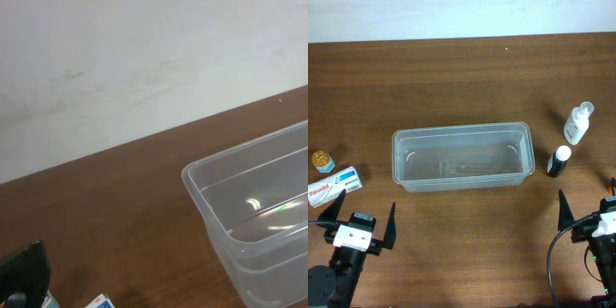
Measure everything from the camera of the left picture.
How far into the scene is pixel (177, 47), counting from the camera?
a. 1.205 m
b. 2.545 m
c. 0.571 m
c

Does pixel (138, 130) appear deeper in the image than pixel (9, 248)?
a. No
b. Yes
b

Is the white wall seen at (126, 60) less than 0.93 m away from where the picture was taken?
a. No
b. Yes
b

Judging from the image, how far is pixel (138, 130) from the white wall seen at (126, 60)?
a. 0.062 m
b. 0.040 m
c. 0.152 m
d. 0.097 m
c

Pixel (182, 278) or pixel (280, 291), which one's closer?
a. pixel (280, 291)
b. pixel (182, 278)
a

